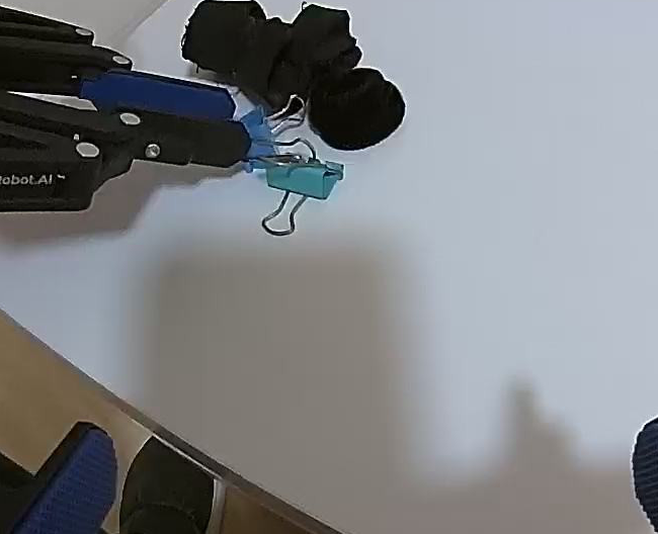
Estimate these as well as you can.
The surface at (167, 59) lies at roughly 309 millimeters from the camera.
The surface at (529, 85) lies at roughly 239 millimeters from the camera.
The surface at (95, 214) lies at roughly 254 millimeters from the camera.
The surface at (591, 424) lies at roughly 160 millimeters from the camera.
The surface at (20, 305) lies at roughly 237 millimeters from the camera.
